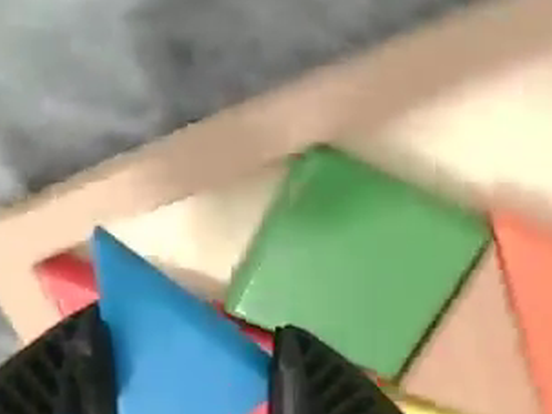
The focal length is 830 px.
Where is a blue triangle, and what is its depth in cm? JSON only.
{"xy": [192, 376], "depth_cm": 12.2}
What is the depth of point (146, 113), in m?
0.150
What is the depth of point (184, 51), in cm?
14.5
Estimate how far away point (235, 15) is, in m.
0.142
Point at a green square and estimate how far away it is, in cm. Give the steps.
Position in the image: (357, 258)
Opposite edges: (264, 222), (445, 305)
Size in the image = √((445 − 264)² + (305 − 222)²) = 199 px
Physical size ≈ 3.7 cm
Distance = focal length × physical size ÷ size in the image = 830 × 3.7 ÷ 199 = 15.4 cm
